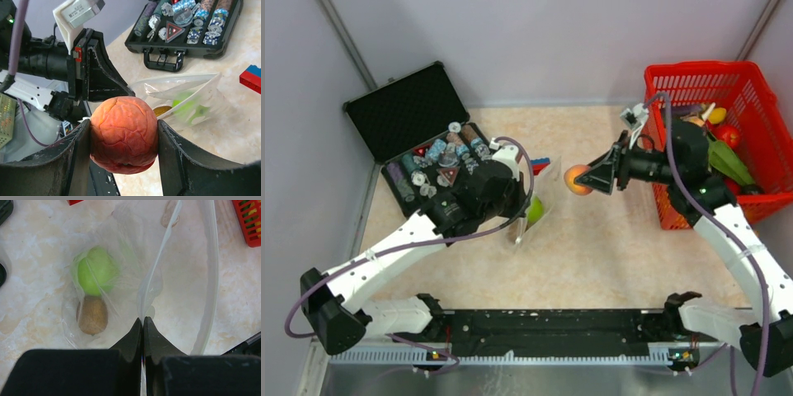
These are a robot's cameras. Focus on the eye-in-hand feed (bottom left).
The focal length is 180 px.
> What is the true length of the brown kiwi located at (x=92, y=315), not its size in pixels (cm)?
6.9 centimetres
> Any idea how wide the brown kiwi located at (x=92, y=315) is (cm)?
4.9 centimetres
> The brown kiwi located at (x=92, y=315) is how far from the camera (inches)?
11.9 inches
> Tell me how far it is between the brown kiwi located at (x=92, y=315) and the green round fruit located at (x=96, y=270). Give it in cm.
7.7 centimetres
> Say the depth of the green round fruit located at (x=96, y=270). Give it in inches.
11.3 inches
